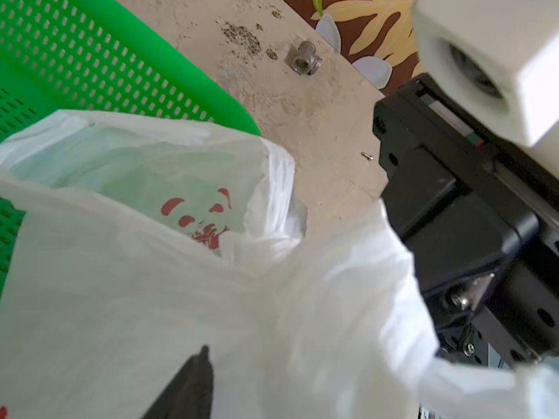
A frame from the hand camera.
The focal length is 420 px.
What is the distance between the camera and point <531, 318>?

Approximately 14.9 cm.

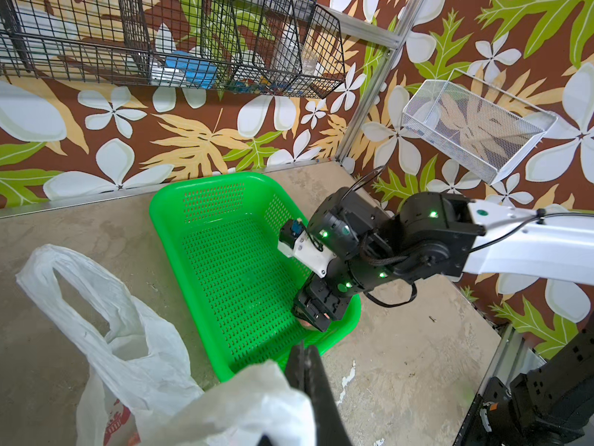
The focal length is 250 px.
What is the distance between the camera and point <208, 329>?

Approximately 34.4 cm.

